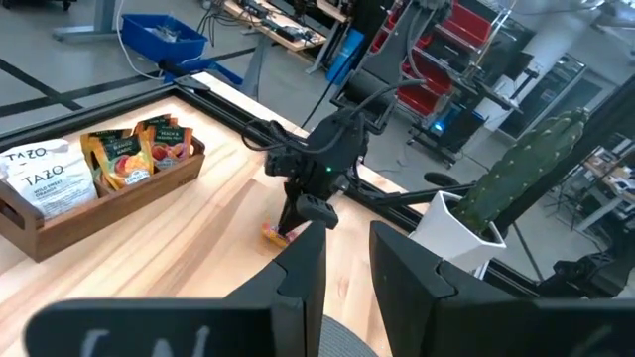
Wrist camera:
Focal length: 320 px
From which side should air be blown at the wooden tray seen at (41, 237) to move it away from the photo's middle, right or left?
Right.
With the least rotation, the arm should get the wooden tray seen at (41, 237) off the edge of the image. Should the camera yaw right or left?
Right.
